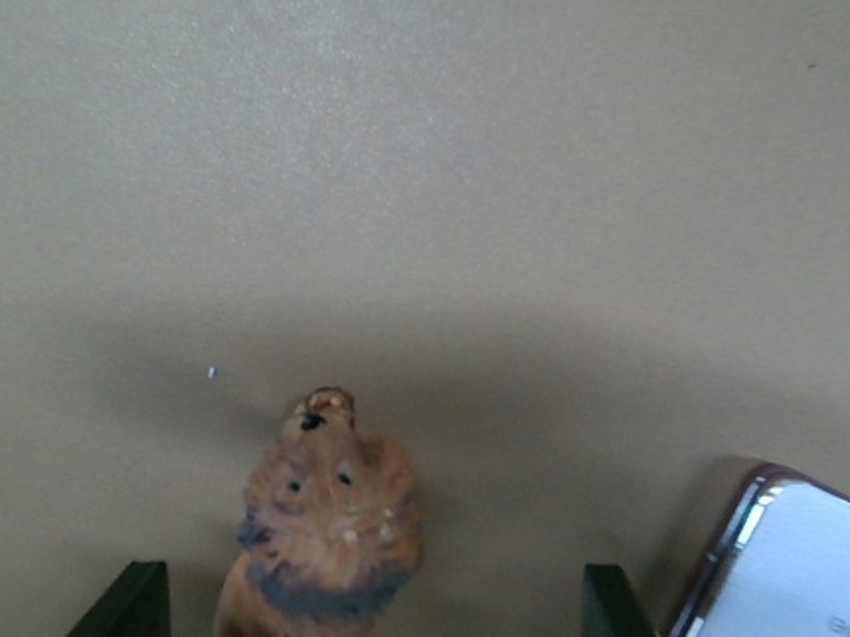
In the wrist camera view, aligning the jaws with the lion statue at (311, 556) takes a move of 1.1 centimeters left and 1.4 centimeters up.
